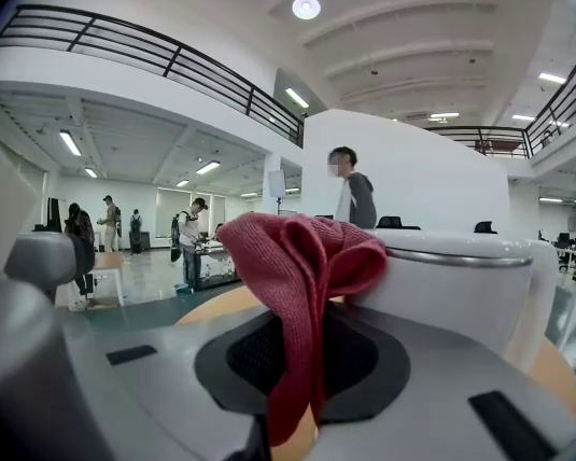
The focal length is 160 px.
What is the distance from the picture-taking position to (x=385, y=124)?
2431mm

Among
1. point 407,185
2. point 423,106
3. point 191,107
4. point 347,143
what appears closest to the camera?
point 191,107

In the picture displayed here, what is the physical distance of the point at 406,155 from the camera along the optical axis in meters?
2.27

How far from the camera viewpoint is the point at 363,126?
2.71 meters

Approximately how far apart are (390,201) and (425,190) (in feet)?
2.13

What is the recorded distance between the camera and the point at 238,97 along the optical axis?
245.7 cm

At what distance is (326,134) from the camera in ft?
10.58

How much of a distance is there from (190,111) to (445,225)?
4.23m

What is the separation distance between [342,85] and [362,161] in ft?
14.57

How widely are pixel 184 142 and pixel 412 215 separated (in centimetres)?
456.9

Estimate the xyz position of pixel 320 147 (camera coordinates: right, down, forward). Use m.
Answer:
(0.700, -1.875, 3.341)

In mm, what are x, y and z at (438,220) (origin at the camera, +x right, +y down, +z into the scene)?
(2418, -138, 1999)

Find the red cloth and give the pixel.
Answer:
[298, 260]

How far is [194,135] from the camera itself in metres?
2.61

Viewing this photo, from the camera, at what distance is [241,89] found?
245.1cm

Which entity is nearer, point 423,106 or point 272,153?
point 272,153

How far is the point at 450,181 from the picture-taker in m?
1.85

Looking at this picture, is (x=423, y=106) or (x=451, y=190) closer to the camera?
(x=451, y=190)
